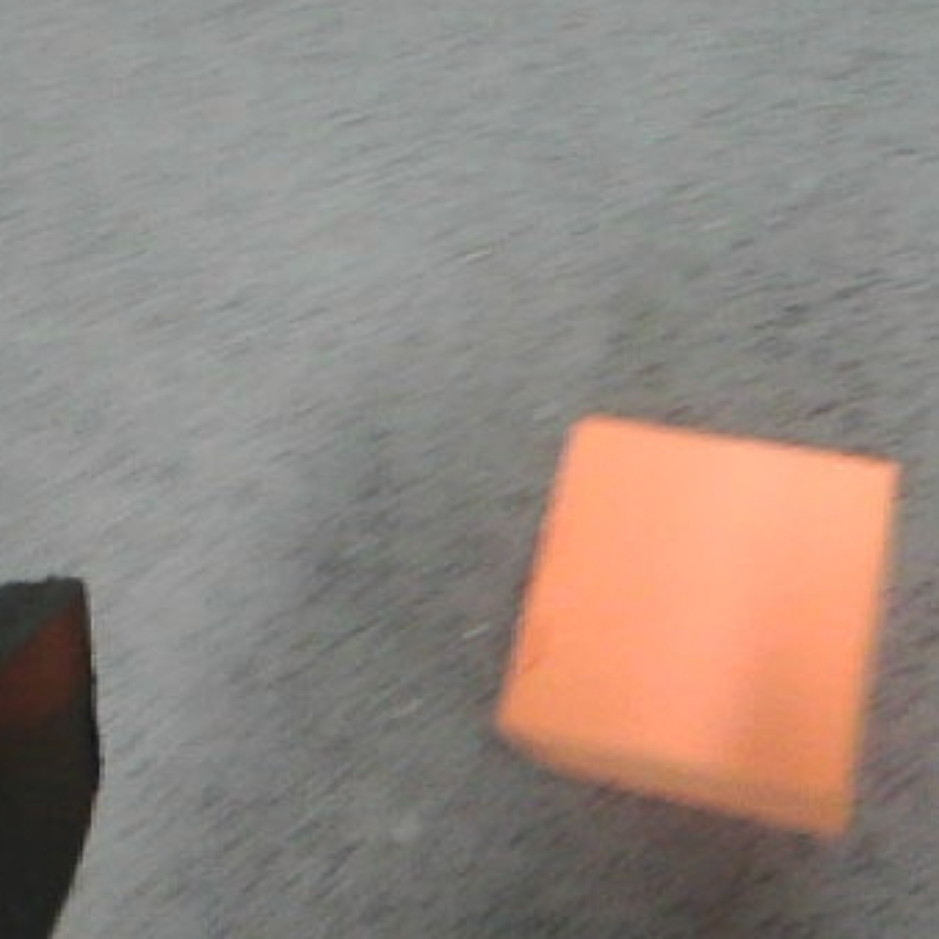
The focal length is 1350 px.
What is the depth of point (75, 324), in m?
0.384
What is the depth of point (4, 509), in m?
0.363
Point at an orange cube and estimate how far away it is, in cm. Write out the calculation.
Location: (705, 617)
Edges: (527, 595), (876, 650)
Apparent span = sqrt((876 - 527)^2 + (650 - 595)^2) = 353 px
Physical span: about 6.3 cm
Distance from the camera = focal length * physical span / apparent span = 1350 * 6.3 / 353 = 24.1 cm
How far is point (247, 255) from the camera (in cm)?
37.9
